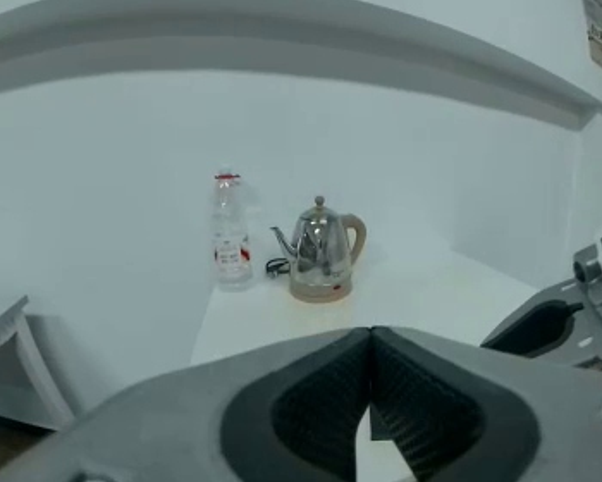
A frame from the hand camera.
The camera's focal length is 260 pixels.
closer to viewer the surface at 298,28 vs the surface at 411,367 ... The surface at 411,367
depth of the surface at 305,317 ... 56.3 cm
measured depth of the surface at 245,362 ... 8.7 cm
